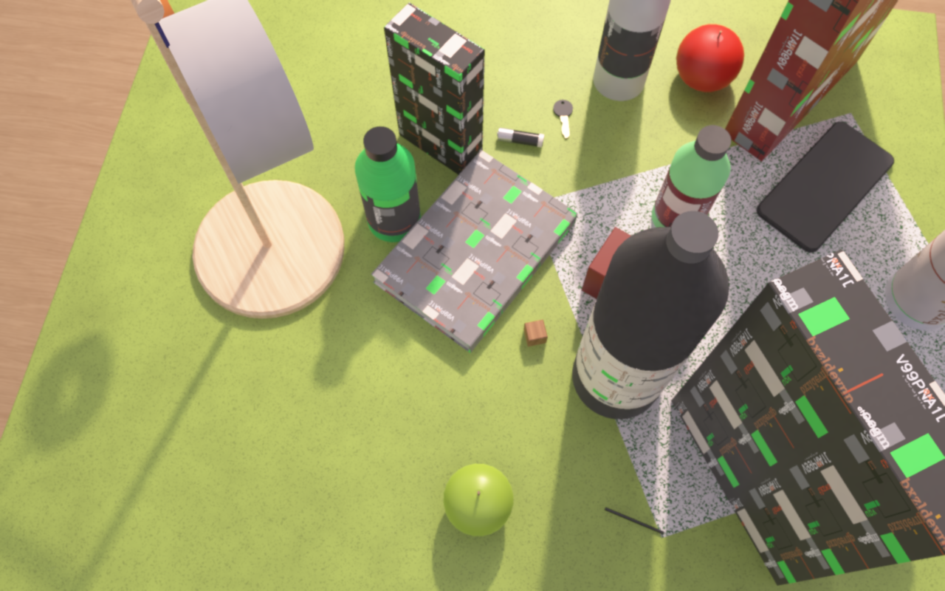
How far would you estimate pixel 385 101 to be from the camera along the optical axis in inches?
37.05

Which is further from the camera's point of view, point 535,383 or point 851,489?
point 535,383

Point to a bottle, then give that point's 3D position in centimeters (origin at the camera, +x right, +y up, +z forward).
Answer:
[387, 185], at (-7.9, 10.2, 77.2)

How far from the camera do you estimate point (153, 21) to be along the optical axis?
401 mm

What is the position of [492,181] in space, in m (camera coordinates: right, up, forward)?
(0.021, 0.121, 0.877)

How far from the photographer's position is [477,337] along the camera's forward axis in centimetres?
81.0

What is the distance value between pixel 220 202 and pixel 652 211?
45.8 cm

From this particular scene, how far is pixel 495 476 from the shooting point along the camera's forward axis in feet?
2.393

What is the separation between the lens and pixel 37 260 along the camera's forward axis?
1.581 metres

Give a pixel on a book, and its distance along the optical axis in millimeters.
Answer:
[475, 250], 846 millimeters

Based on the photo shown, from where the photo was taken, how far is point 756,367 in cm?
60.6

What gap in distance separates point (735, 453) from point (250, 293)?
1.592 ft

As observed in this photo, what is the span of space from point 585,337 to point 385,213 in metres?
0.238

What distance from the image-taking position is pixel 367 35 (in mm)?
977

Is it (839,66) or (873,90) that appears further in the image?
(873,90)

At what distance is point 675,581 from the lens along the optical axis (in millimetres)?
743

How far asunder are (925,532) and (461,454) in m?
0.408

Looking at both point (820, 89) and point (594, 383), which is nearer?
point (594, 383)

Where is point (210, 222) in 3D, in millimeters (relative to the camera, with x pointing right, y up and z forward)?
(-274, 76, 866)
